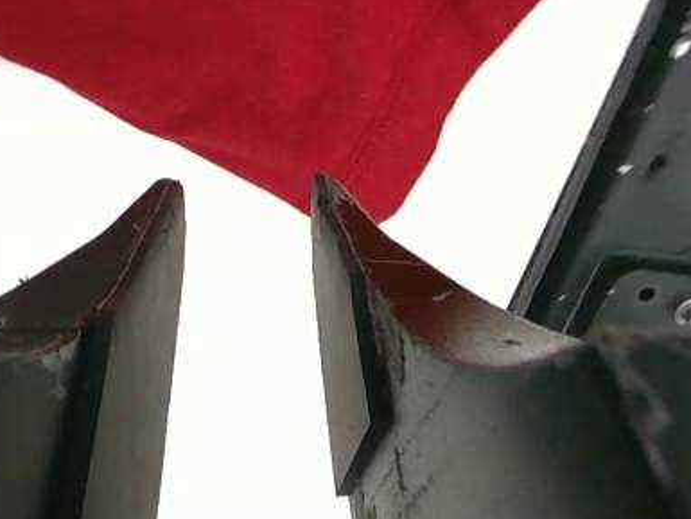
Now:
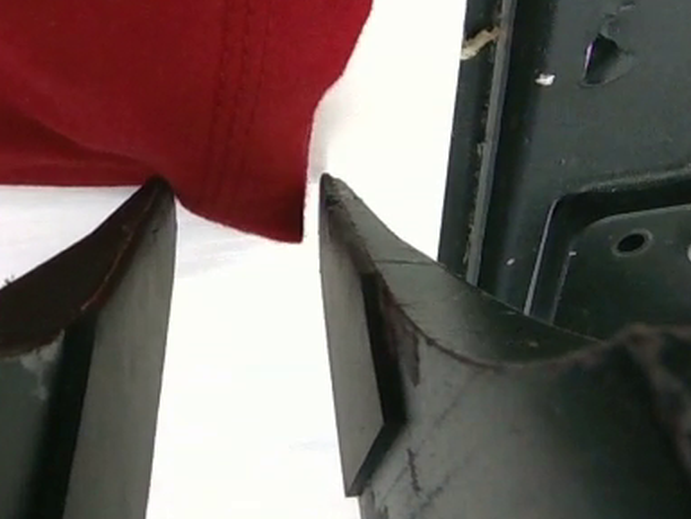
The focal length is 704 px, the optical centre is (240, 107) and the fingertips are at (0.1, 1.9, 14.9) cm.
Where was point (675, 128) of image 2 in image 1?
[684, 226]
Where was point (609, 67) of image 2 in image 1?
[657, 173]
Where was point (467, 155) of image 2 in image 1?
[561, 212]
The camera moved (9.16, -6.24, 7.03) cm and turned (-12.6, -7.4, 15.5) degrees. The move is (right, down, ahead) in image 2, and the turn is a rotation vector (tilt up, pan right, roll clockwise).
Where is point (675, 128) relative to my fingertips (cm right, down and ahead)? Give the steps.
Match in image 1: (684, 226)
Lens distortion: small
Without the rotation = (684, 226) rotated by (12.6, 7.4, -15.5) degrees = (822, -73)
Disparity in y = -73 - 128 = -201 px
Pixels from centre = -73 - 107 = -180 px
Depth = (focal length * move down - pixels from centre * move ahead) / disparity = (704 * (-6.24) - (-180) * 7.03) / (-201) = (-4392.96 - (-1265.4)) / (-201) = -3127.56 / (-201) = 15.6 cm
Right of the camera = (x - centre x) * depth / focal length = (675 - 240) * 15.6 / 704 = 9.6 cm
Down from the camera = (y - centre y) * depth / focal length = (128 - 107) * 15.6 / 704 = 0.5 cm
From the fingertips = (right, down, depth) - fingertips = (9.6, 0.5, 15.6) - (0.1, 1.9, 14.9) = (9.5, -1.4, 0.7) cm
Would the fingertips close on that exact spot? no
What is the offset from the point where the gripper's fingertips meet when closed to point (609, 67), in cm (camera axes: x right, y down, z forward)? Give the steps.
Match in image 1: (657, 173)
Lens distortion: small
Without the rotation = (657, 173) rotated by (12.6, 7.4, -15.5) degrees = (782, -123)
Disparity in y = -123 - 67 = -190 px
Pixels from centre = -123 - 107 = -230 px
Depth = (focal length * move down - pixels from centre * move ahead) / disparity = (704 * (-6.24) - (-230) * 7.03) / (-190) = (-4392.96 - (-1616.9)) / (-190) = -2776.06 / (-190) = 14.6 cm
Right of the camera = (x - centre x) * depth / focal length = (609 - 240) * 14.6 / 704 = 7.7 cm
Down from the camera = (y - centre y) * depth / focal length = (67 - 107) * 14.6 / 704 = -0.8 cm
From the fingertips = (right, down, depth) - fingertips = (7.7, -0.8, 14.6) - (0.1, 1.9, 14.9) = (7.6, -2.7, -0.3) cm
Would the fingertips close on that exact spot? no
